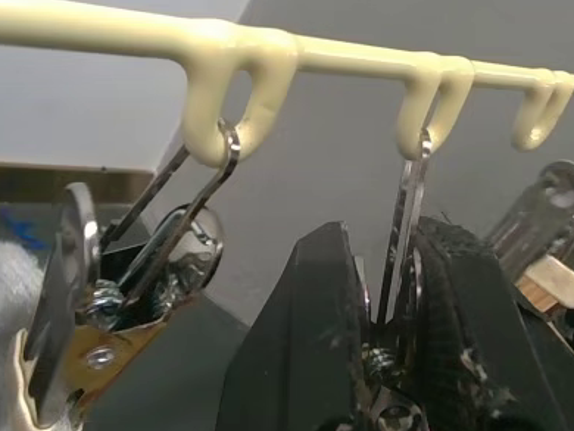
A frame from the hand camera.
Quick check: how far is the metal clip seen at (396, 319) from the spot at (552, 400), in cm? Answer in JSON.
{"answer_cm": 2.9}
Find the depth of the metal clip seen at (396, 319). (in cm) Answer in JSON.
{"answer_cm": 8.5}
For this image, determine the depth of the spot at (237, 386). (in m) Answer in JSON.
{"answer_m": 0.066}
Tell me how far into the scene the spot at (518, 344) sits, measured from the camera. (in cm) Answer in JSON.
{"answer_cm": 6.4}
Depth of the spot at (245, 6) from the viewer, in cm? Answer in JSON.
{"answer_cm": 101.7}
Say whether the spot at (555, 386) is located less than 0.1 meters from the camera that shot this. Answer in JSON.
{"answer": true}
